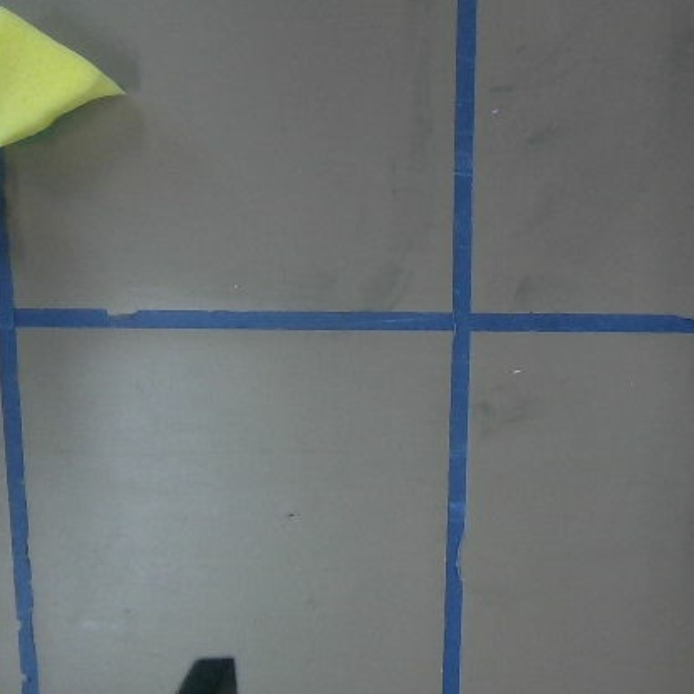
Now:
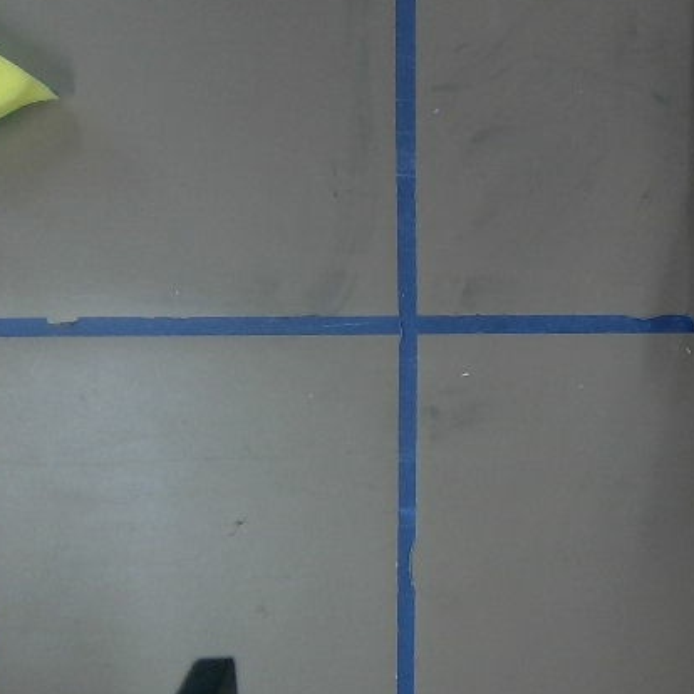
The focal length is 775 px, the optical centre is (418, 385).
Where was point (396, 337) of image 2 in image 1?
[450, 334]
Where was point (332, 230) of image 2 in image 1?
[390, 227]
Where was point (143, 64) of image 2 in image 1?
[208, 62]
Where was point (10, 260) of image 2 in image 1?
[73, 252]
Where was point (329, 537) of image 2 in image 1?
[379, 530]
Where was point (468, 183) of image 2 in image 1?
[524, 183]
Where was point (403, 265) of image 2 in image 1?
[458, 263]
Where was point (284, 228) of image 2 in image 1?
[342, 225]
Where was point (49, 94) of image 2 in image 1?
[116, 89]
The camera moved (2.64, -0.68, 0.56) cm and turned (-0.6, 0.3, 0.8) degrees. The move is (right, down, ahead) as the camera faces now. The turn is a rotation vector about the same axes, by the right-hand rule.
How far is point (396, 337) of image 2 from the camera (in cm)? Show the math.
Same point in image 1: (450, 334)
Lens distortion: small
With the camera's turn undone = (450, 334) rotated by (0.6, -0.3, -0.8) degrees = (445, 325)
Parallax in x = 445 − 396 = 49 px
Pixels from centre = 445 − 418 = 27 px
Depth = (focal length × move right − pixels from centre × move ahead) ÷ parallax = (775 × 2.64 − 27 × 0.56) ÷ 49 = (2046 − 15.12) ÷ 49 = 2030.88 ÷ 49 = 41.4 cm
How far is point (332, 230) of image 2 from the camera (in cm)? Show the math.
Same point in image 1: (390, 227)
Lens distortion: small
With the camera's turn undone = (390, 227) rotated by (0.6, -0.3, -0.8) degrees = (384, 219)
Parallax in x = 384 − 332 = 52 px
Pixels from centre = 384 − 418 = -34 px
Depth = (focal length × move right − pixels from centre × move ahead) ÷ parallax = (775 × 2.64 − (-34) × 0.56) ÷ 52 = (2046 − (-19.04)) ÷ 52 = 2065.04 ÷ 52 = 39.7 cm
